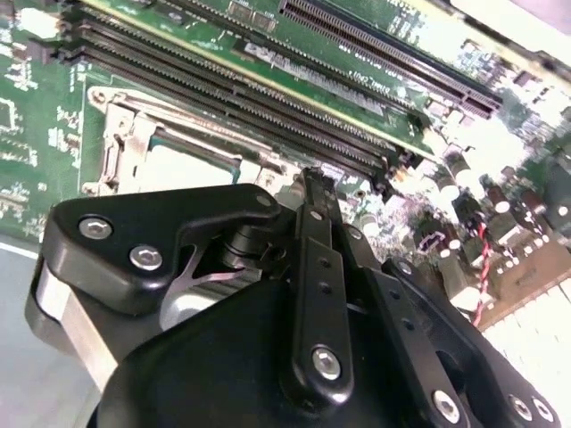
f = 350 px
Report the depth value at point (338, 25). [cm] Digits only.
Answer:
11.7
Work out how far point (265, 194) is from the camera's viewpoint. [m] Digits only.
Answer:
0.121
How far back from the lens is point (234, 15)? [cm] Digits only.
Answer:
12.6
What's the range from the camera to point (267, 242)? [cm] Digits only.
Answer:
11.5
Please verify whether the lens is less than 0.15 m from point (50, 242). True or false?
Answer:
true
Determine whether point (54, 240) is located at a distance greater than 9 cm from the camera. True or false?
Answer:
false
